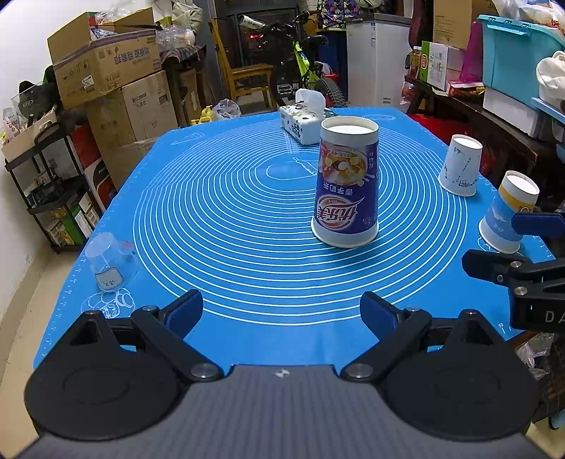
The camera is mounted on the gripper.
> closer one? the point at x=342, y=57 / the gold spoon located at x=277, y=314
I can't tell, because I don't see any gold spoon.
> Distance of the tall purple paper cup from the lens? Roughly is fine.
9 inches
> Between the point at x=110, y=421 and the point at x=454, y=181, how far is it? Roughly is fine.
17 inches
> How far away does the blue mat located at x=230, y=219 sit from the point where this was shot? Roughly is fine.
13 inches
